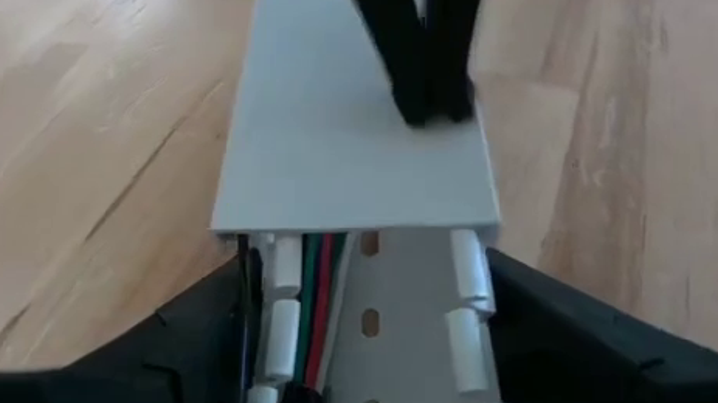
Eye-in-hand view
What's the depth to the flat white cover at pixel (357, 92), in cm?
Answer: 10.4
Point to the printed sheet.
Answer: not in view
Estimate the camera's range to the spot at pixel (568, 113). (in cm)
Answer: 16.1
